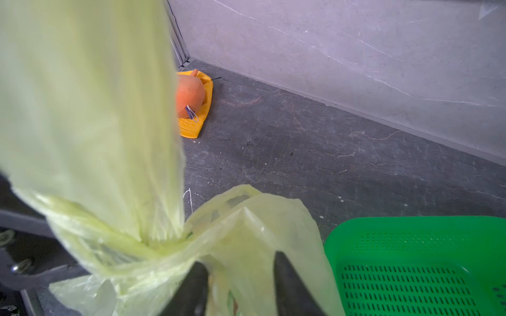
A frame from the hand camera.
How far are the pincers' tips from the green plastic basket located at column 412, row 266? In centimeters, please.
Answer:
33.5 centimeters
